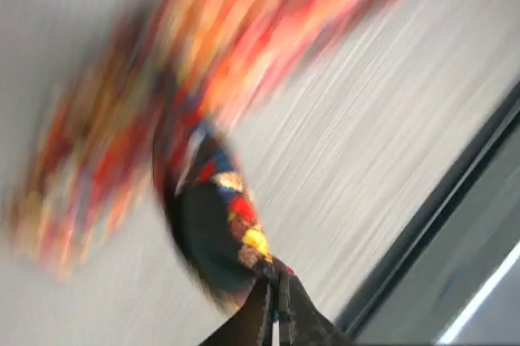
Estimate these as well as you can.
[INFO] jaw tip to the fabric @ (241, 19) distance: 0.170m
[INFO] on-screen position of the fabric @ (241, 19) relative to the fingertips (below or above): above
